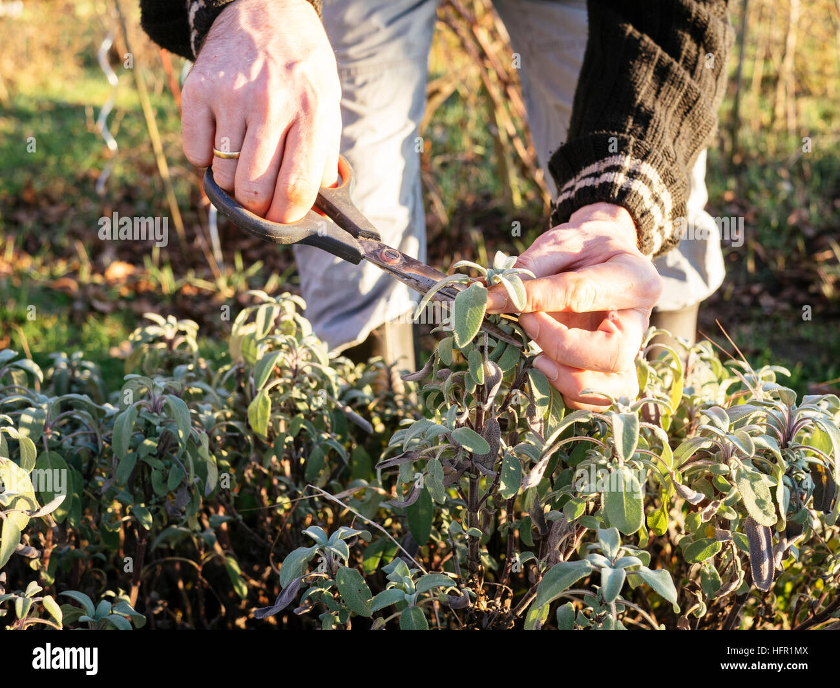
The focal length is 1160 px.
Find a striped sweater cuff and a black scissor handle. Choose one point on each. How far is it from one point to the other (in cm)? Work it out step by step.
Striped sweater cuff: at (621, 184), depth ≈ 68.4 cm
Black scissor handle: at (302, 228), depth ≈ 62.6 cm
Gap in the image plane ≈ 18.5 cm
Depth gap = 68.4 - 62.6 = 5.8 cm
Distance = √(gap in the image plane² + depth gap²) = √(18.5² + 5.8²) = 19.4 cm
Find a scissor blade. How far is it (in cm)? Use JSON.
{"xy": [420, 279], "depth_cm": 61.2}
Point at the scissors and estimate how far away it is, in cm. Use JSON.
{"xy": [343, 238], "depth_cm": 63.2}
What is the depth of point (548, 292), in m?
0.576
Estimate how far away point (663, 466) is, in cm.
58.6
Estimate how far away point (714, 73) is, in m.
0.762
